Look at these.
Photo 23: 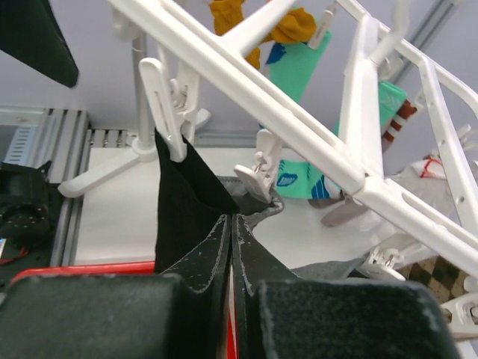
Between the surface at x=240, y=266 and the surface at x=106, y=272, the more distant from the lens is the surface at x=106, y=272.
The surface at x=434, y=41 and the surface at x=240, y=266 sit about 762 mm from each other.
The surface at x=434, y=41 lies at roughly 627 mm from the camera.
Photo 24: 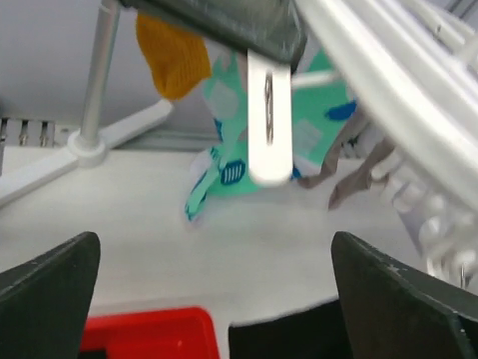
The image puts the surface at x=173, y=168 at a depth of 655 mm.
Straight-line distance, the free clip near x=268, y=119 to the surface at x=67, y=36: 551 mm.
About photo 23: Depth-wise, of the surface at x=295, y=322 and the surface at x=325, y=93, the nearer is the surface at x=295, y=322.
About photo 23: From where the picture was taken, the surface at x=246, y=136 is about 750 mm away.
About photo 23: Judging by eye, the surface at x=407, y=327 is 31 mm from the camera.
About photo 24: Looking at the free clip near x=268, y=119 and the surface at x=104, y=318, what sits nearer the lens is the free clip near x=268, y=119.
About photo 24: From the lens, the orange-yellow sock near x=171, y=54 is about 292 mm away.
